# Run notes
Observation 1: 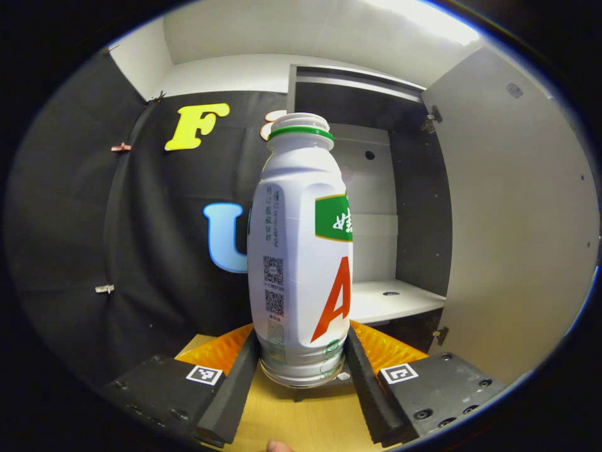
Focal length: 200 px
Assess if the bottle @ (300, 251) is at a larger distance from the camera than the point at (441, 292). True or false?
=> false
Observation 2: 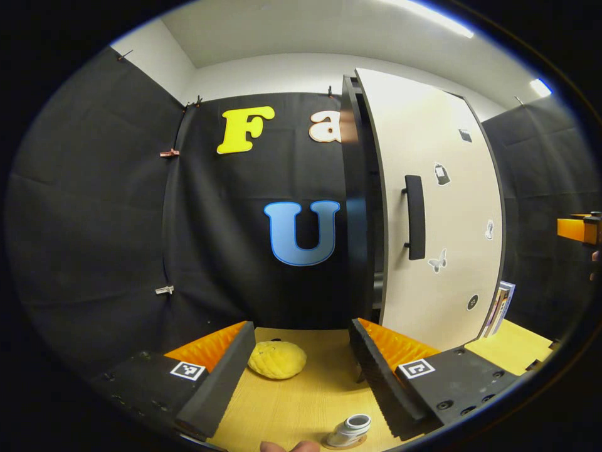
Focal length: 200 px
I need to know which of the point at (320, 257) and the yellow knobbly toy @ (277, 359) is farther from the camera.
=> I'd go with the point at (320, 257).
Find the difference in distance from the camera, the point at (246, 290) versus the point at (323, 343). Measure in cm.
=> 13.6 cm.
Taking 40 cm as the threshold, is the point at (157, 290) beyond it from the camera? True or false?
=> true
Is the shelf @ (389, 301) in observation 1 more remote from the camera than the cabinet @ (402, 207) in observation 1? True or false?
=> false
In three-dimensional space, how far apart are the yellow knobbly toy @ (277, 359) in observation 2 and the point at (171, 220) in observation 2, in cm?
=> ~78.0 cm
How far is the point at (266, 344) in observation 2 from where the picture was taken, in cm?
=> Around 52.5 cm.
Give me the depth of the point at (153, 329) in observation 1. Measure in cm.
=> 62.4 cm, roughly.
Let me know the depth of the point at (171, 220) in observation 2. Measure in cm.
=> The camera is 78.7 cm from the point at (171, 220) in observation 2.
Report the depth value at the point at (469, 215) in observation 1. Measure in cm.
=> 28.6 cm.
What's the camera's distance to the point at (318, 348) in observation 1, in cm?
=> Around 9.1 cm.
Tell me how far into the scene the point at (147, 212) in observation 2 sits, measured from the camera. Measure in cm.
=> That's 67.1 cm.
